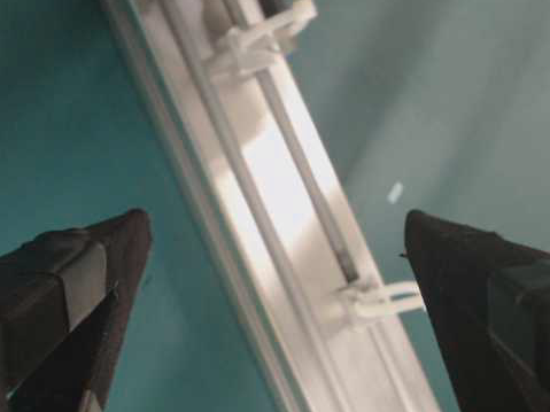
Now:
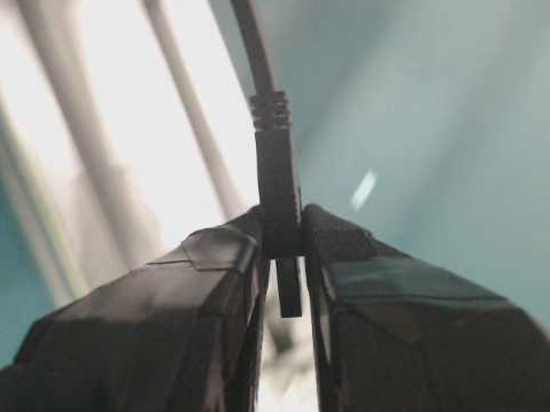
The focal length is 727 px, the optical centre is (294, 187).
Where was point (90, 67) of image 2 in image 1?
[231, 121]
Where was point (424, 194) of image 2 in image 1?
[437, 201]
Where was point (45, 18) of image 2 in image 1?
[207, 97]
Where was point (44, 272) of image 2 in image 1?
[207, 243]
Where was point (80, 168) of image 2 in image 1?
[231, 174]
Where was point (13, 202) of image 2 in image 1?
[188, 203]
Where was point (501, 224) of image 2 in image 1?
[496, 222]
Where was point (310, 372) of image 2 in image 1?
[368, 291]
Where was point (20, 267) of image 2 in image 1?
[193, 242]
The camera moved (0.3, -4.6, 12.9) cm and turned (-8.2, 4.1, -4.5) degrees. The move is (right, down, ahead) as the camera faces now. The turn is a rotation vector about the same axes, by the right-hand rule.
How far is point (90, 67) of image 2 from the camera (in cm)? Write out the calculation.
In image 1: (231, 121)
Lens distortion: small
With the camera's turn undone = (231, 121) rotated by (8.2, -4.1, 4.5) degrees = (186, 6)
Shift in x = 186 - 90 = 96 px
Pixels from centre = 186 - 294 = -108 px
Depth = (focal length · move right - pixels from centre · move ahead) / shift = (727 · 0.3 - (-108) · 12.9) / 96 = (218.1 - (-1393.2)) / 96 = 1611.3 / 96 = 16.8 cm
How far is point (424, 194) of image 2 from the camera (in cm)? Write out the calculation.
In image 1: (437, 201)
Lens distortion: small
With the camera's turn undone = (437, 201) rotated by (8.2, -4.1, 4.5) degrees = (387, 106)
Shift in y = 106 - 194 = -88 px
Pixels from centre = 106 - 187 = -81 px
Depth = (focal length · move down - pixels from centre · move ahead) / shift = (727 · (-4.6) - (-81) · 12.9) / (-88) = (-3344.2 - (-1044.9)) / (-88) = -2299.3 / (-88) = 26.1 cm
